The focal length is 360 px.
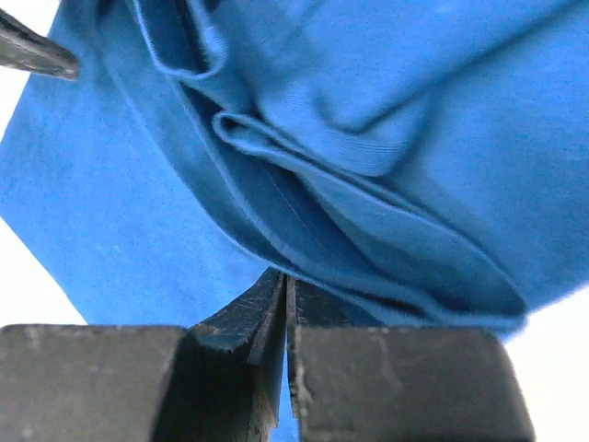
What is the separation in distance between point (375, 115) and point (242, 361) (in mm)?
77

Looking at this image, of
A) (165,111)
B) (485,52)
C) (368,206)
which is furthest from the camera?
(165,111)

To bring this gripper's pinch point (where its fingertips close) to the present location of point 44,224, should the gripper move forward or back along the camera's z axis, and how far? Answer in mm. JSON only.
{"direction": "forward", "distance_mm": 45}

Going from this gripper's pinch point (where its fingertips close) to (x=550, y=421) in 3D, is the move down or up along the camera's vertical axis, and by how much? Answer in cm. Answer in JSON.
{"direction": "down", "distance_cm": 5.6}

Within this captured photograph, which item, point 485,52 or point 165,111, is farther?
point 165,111

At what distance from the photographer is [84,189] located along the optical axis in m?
0.174

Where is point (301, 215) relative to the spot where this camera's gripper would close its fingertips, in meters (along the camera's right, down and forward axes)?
(0.005, -0.020, -0.027)

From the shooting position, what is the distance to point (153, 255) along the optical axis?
17.0 cm

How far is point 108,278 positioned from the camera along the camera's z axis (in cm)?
18.7

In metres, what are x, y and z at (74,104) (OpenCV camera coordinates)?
(-0.102, -0.051, 0.161)

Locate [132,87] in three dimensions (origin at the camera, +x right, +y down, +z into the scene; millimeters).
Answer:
(-66, -51, 140)

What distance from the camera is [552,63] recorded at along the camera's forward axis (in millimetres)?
95

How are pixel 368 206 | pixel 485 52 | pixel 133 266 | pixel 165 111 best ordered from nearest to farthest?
pixel 485 52 < pixel 368 206 < pixel 165 111 < pixel 133 266

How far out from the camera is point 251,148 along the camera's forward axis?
0.112 meters

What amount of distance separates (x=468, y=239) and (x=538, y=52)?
54 millimetres

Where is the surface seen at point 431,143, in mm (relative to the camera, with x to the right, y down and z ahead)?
(40, -24, 112)

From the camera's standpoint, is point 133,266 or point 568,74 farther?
point 133,266

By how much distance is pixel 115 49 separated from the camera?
0.454 ft

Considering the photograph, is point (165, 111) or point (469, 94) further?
point (165, 111)

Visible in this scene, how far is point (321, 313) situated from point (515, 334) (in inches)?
2.87

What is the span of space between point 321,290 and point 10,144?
0.186 metres

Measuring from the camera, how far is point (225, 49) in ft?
0.351

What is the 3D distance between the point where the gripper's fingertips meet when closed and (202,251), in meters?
0.039

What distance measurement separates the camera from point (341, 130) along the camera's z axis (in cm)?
10.3

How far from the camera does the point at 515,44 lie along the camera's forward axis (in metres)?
0.095

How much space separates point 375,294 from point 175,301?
0.336 feet

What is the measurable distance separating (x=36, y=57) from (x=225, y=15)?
0.064 meters
